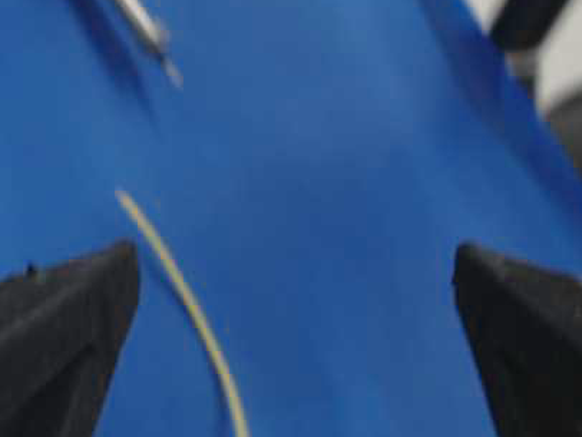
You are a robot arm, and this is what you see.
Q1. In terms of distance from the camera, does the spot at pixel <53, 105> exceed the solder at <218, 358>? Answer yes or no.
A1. Yes

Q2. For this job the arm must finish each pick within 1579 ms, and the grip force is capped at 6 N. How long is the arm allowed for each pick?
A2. The arm is allowed 1579 ms for each pick.

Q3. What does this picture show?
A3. It shows a blurry view past two dark gripper fingers of a blue surface with a thin yellow strand and a silvery pointed tool on it.

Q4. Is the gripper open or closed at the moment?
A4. The gripper is open, with its two dark fingers wide apart.

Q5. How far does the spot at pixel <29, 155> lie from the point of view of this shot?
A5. I'd estimate 33.2 centimeters.

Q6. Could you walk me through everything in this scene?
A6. A thin, slightly curved yellow strand lies on a blue surface between two dark gripper fingers. A silvery shaft with a narrow tip pokes in at the top left, and blurry dark and pale shapes sit in the top right corner. The whole view is rather soft and out of focus.

